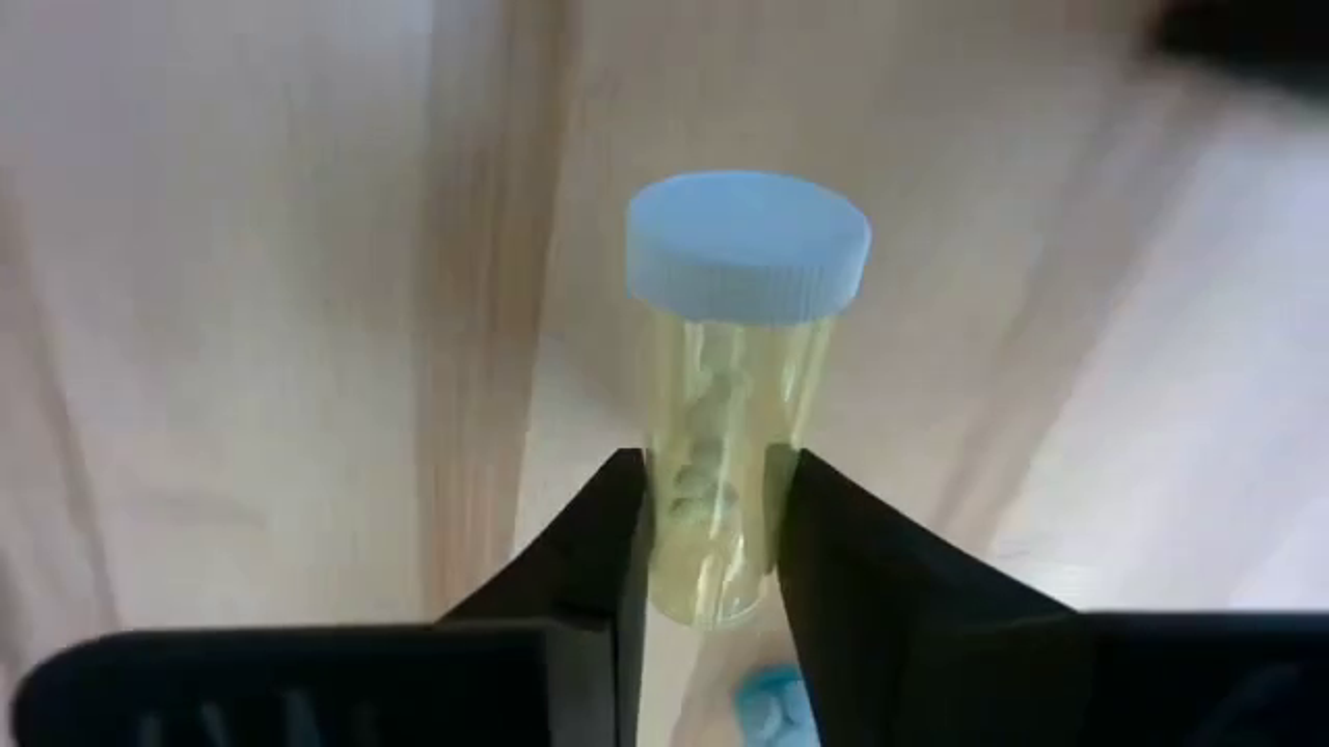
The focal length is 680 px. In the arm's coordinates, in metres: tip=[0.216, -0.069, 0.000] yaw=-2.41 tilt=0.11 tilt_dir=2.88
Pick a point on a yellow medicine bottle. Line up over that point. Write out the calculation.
Yellow medicine bottle: at (727, 395)
Where the gripper would land: (727, 482)
Offset right in the image ≈ -0.003 m
Offset up in the image ≈ 0.021 m
Image right, in the arm's axes = (cos(yaw), sin(yaw)) = (cos(-2.41), sin(-2.41)) = (-0.744, -0.668)
Image up, in the arm's axes = (-sin(yaw), cos(yaw)) = (0.668, -0.744)
Move = offset right * image right + offset up * image up = -0.003 * (-0.744, -0.668) + 0.021 * (0.668, -0.744) = (0.016, -0.014) m
Target = tip + move = (0.216, -0.069) + (0.016, -0.014) = (0.232, -0.083) m
Distance to move = sqrt(0.016^2 + (-0.014)^2) = 0.021 m
Lined up before the move (within 0.02 m)? 0.021 >= 0.02, so no
